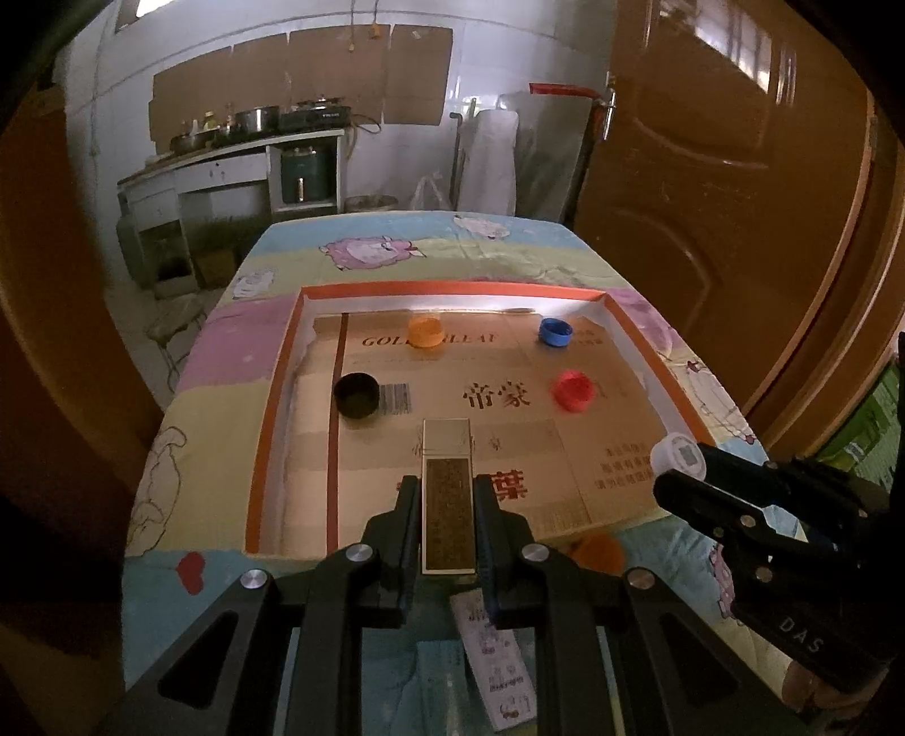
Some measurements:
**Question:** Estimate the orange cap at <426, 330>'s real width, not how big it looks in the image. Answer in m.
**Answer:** The orange cap at <426, 330> has a width of 0.029 meters.

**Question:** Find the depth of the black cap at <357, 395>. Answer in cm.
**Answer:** The distance between the lens and the black cap at <357, 395> is 21.7 centimeters.

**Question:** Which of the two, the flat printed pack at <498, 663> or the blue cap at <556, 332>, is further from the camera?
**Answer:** Of the flat printed pack at <498, 663> and the blue cap at <556, 332>, the more distant from the viewpoint is the blue cap.

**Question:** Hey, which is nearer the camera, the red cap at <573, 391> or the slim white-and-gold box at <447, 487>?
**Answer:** In the depth comparison of the red cap at <573, 391> and the slim white-and-gold box at <447, 487>, the closer one is the slim white-and-gold box.

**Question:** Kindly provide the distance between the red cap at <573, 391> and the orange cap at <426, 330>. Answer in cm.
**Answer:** The red cap at <573, 391> and the orange cap at <426, 330> are 12.4 centimeters apart.

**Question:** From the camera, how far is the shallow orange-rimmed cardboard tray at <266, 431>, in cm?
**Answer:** The distance from the camera to the shallow orange-rimmed cardboard tray at <266, 431> is 17.9 centimeters.

